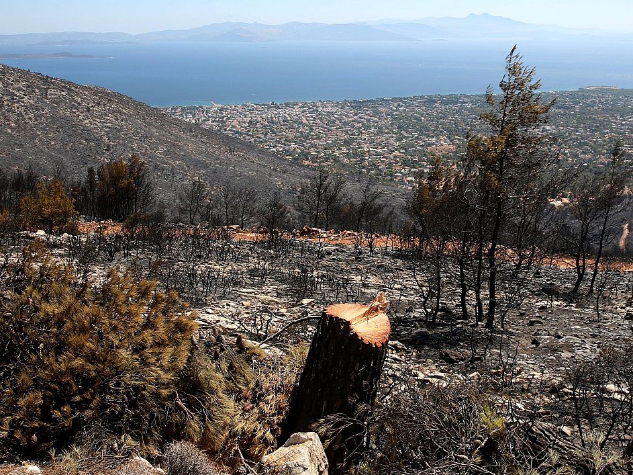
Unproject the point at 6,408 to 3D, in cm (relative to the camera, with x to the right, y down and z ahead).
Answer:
(-224, 126, 403)

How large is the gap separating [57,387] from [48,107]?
4861cm

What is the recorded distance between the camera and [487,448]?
4084 mm

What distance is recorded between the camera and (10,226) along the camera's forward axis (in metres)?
17.0

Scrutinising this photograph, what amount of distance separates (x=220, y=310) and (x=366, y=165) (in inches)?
2234

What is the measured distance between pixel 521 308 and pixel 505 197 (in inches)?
118

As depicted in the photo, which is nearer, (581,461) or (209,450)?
(581,461)

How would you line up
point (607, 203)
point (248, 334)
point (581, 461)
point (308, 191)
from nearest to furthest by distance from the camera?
point (581, 461)
point (248, 334)
point (607, 203)
point (308, 191)

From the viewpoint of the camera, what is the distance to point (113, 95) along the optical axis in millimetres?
54358

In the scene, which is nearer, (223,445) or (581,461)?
(581,461)

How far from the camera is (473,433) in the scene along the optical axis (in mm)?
4017

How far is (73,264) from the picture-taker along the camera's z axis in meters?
11.3

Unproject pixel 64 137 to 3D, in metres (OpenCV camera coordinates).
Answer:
(-19.52, -7.79, 43.77)

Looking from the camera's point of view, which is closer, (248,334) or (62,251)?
(248,334)

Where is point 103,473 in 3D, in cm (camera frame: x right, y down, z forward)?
(-140, 157, 356)

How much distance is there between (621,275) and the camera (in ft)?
49.3

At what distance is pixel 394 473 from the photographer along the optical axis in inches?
148

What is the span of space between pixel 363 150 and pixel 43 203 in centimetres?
6026

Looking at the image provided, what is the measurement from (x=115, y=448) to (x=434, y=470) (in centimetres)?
243

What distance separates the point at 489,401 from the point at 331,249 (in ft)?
40.8

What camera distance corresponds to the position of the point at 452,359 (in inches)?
291

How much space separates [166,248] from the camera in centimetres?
1525

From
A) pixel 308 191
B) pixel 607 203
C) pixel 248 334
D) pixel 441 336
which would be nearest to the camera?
pixel 248 334
